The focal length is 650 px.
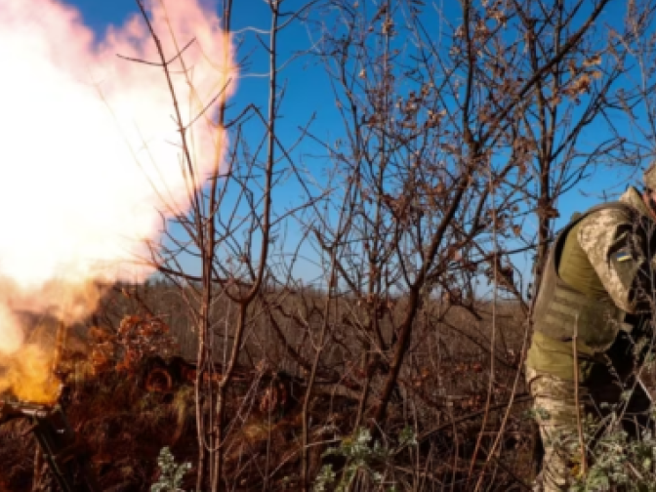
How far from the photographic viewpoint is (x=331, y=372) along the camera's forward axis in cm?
542

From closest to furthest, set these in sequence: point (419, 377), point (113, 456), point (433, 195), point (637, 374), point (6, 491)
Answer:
1. point (637, 374)
2. point (6, 491)
3. point (433, 195)
4. point (419, 377)
5. point (113, 456)

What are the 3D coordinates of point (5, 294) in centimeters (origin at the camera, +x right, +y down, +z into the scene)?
(-253, 38, 502)

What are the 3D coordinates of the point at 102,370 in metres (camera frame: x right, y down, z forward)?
(-2.25, 1.24, 6.40)

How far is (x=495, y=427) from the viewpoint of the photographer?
5124 mm

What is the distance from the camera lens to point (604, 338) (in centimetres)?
349

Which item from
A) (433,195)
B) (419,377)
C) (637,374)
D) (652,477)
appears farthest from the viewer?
(419,377)

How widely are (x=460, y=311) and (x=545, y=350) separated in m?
1.20

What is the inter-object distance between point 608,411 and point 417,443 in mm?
1347

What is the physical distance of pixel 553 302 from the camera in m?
3.67

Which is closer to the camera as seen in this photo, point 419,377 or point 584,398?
point 584,398

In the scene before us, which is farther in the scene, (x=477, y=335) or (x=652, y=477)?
(x=477, y=335)

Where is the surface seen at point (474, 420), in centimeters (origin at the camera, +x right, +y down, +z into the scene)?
(122, 145, 546)

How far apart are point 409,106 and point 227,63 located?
201 cm

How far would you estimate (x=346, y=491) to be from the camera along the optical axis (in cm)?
259

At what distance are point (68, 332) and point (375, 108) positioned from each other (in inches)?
114

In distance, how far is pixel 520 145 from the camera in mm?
3788

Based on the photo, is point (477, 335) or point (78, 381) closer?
point (477, 335)

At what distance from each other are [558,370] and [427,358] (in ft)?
5.24

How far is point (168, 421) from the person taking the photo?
658 cm

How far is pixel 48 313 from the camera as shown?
4829 millimetres

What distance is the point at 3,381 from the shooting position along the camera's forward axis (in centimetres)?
394

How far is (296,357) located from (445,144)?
1.77m
